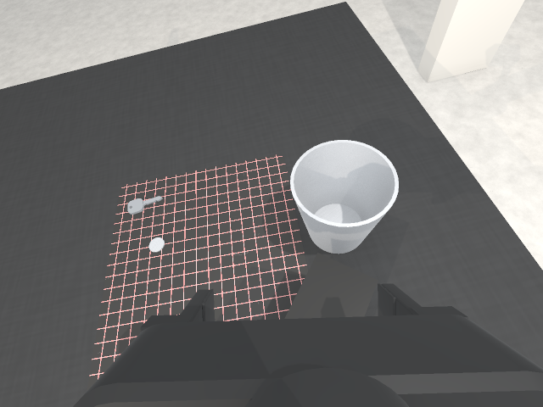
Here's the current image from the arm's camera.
Identify the one closer to the camera: the cup at (343,192) or the key at (140,204).
[A] the cup
[B] the key
[A] the cup
Would you say the coin at (156,244) is behind the spot at (57,47), depth-wise, from the camera's view?
[A] No
[B] Yes
[A] No
How much further from the lens than the spot at (230,281) is the spot at (119,220)?
[A] 59 mm
[B] 31 mm
[A] 59 mm
Given the spot at (84,206) and the spot at (125,303), return the one farther from the camera.
[A] the spot at (125,303)
[B] the spot at (84,206)
[B] the spot at (84,206)
In this picture, how far from the camera is the spot at (477,272)?
[A] 279 mm
[B] 149 mm
[C] 80 mm
[D] 519 mm
[A] 279 mm
Where along the depth axis is the spot at (422,265), counting from the camera?
[A] 1158 mm
[B] 578 mm
[C] 2321 mm
[D] 289 mm
[D] 289 mm
